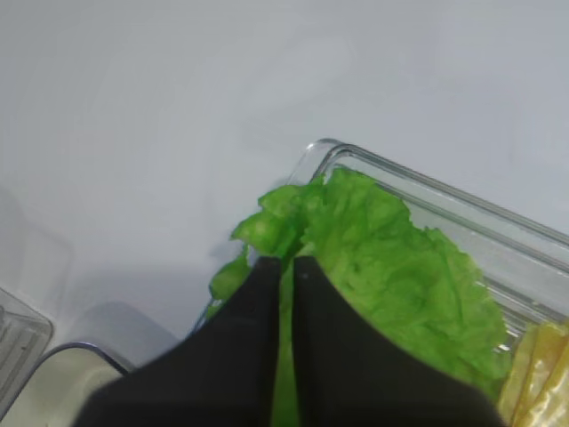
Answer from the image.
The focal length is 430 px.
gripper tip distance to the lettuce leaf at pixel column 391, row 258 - 7.3 cm
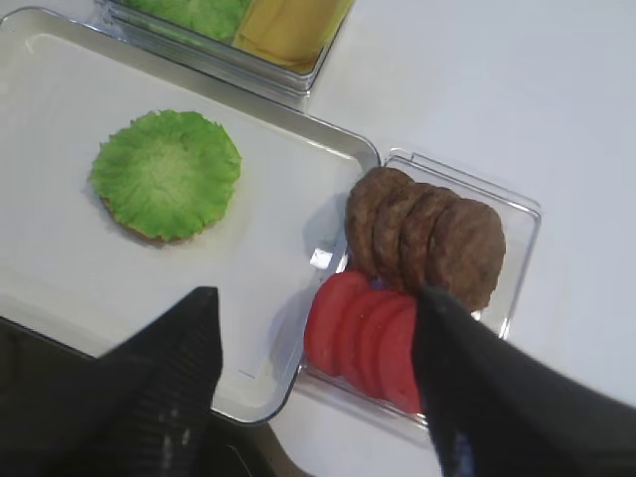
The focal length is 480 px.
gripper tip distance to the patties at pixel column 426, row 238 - 25.5 cm
